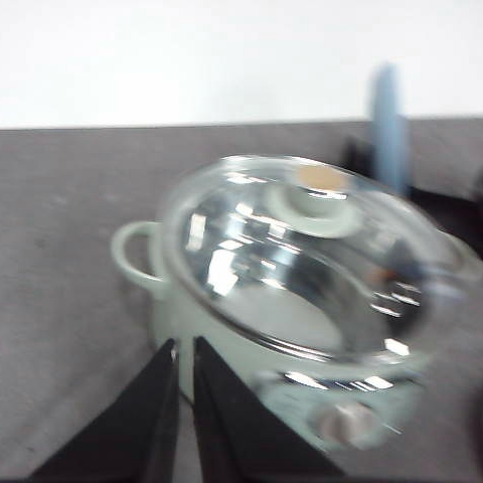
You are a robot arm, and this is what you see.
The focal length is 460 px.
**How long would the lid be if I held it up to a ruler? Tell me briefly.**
It's about 0.239 meters long.

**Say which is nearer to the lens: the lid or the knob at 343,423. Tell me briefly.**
I'd say the knob.

